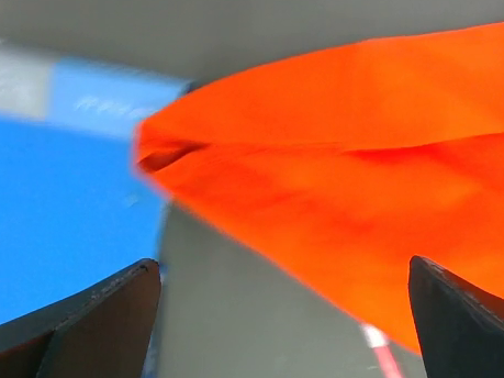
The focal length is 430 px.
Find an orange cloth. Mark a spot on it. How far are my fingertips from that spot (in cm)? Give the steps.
Where the fingertips would meet: at (281, 268), depth ~ 14.9 cm
Orange cloth: at (452, 148), depth ~ 25.4 cm
Ahead = object depth - fingertip depth = 25.4 - 14.9 = 10.5 cm
Right of the fingertips ~ 10.2 cm
Down from the fingertips ~ -5.7 cm
Distance = sqrt(ahead**2 + right**2 + down**2) = sqrt(10.5**2 + 10.2**2 + (-5.7)**2) = 15.7 cm
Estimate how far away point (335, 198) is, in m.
0.263
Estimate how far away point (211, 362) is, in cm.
30.0
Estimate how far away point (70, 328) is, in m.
0.088
